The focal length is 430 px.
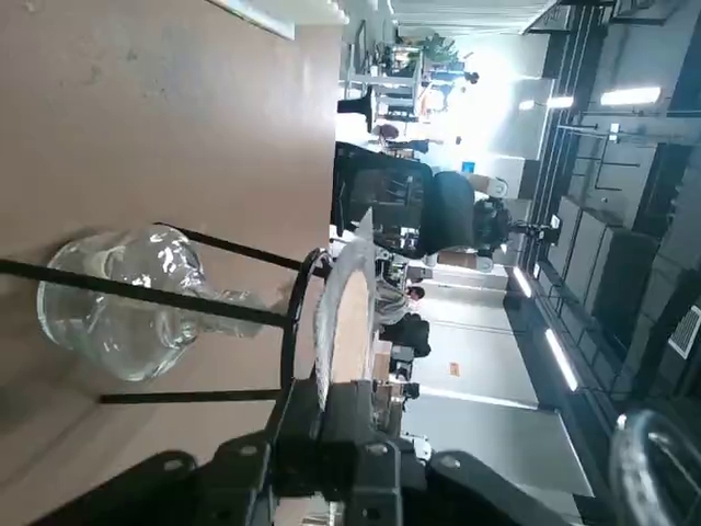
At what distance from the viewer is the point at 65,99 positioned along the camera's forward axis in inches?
7.76

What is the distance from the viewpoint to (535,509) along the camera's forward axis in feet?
0.281

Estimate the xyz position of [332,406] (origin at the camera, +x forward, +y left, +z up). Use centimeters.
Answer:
(13.0, 0.7, -4.3)

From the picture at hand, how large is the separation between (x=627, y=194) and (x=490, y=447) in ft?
10.781

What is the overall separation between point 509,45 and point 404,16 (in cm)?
145.0

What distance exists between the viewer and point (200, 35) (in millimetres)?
300

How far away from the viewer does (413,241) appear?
1.793m

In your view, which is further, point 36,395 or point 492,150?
point 492,150

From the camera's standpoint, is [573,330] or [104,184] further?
[573,330]

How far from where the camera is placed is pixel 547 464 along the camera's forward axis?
4701mm

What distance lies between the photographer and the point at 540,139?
5.640 m

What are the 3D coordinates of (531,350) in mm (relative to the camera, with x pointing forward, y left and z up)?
(5701, -2402, -1115)

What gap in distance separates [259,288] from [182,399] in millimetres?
250

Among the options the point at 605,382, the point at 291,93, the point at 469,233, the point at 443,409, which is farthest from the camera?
the point at 443,409

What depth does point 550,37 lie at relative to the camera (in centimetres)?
549.6

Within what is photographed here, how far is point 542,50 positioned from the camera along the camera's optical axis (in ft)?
18.155

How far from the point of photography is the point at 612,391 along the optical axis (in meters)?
4.551

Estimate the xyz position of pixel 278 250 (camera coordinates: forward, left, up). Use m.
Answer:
(0.537, 0.095, 0.022)

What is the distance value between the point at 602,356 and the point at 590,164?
248.2 cm

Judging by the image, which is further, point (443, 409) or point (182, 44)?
point (443, 409)

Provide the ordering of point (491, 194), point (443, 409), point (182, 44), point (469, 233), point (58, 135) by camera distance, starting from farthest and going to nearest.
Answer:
point (443, 409) → point (491, 194) → point (469, 233) → point (182, 44) → point (58, 135)

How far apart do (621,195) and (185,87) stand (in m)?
5.625

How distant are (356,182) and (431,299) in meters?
4.558
